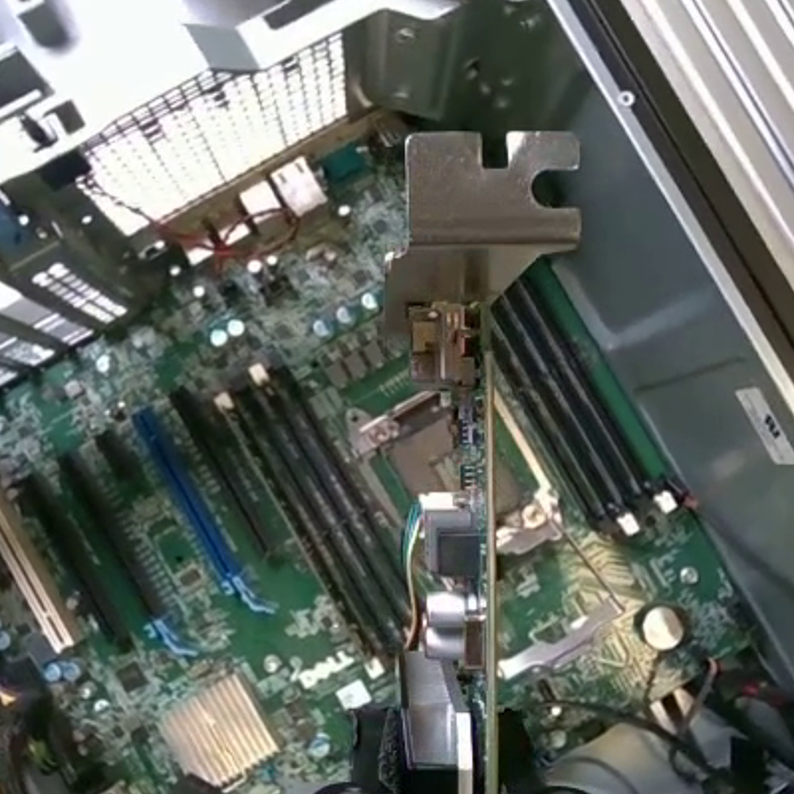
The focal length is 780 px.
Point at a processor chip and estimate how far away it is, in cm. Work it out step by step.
Location: (215, 731)
Edge pixels: (177, 759), (259, 710)
Span in pixels = √((259 - 177)² + (759 - 710)²) = 96 px
Real span ≈ 4.5 cm
Depth = focal length · real span / span in pixels = 780 · 4.5 / 96 = 36.6 cm
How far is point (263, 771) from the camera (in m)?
0.368
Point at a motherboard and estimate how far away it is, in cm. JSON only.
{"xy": [181, 503], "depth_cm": 36.8}
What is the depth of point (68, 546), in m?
0.374
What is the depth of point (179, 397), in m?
0.371
